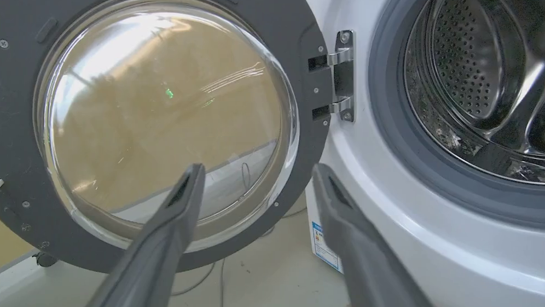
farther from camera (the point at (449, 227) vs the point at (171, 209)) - The point at (449, 227)
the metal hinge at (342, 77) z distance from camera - 418 mm
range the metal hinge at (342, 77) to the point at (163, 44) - 263 mm
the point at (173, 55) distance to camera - 289 mm
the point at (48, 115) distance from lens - 259 mm
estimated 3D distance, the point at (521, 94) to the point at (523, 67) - 55 mm
